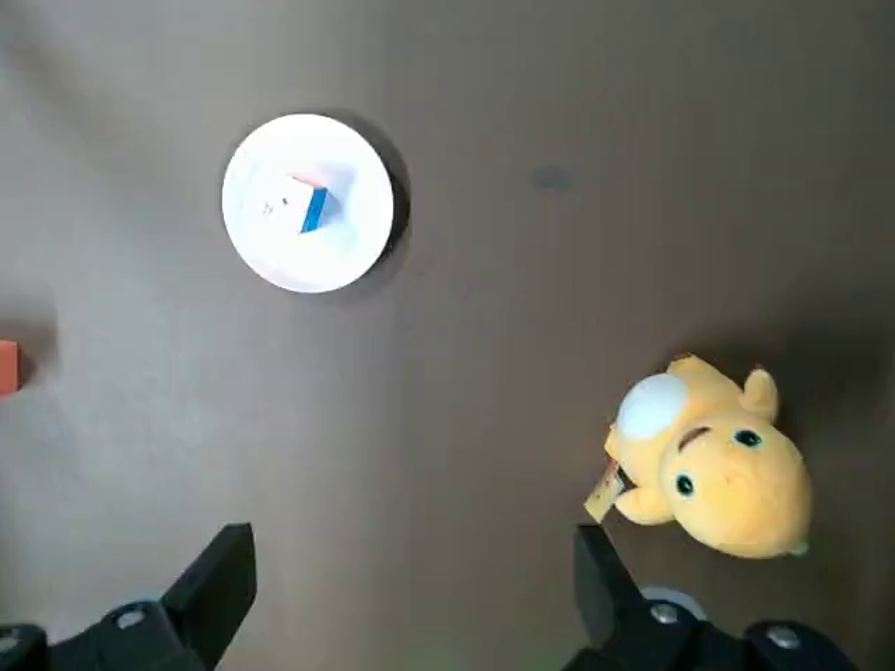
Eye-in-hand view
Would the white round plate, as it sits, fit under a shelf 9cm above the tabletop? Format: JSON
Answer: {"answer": true}
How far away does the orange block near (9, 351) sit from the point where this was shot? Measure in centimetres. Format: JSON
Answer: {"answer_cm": 63.0}
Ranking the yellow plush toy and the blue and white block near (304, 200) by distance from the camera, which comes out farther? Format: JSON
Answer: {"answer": "blue and white block"}
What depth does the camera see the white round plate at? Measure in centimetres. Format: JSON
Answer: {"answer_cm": 57.8}
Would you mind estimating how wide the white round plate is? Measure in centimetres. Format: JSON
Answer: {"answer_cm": 18.4}
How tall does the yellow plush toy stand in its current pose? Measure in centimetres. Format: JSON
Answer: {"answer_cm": 22.9}
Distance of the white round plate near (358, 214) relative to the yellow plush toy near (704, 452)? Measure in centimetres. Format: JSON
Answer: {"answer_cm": 40.1}
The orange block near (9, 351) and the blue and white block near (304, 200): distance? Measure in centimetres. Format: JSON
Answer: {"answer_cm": 41.3}
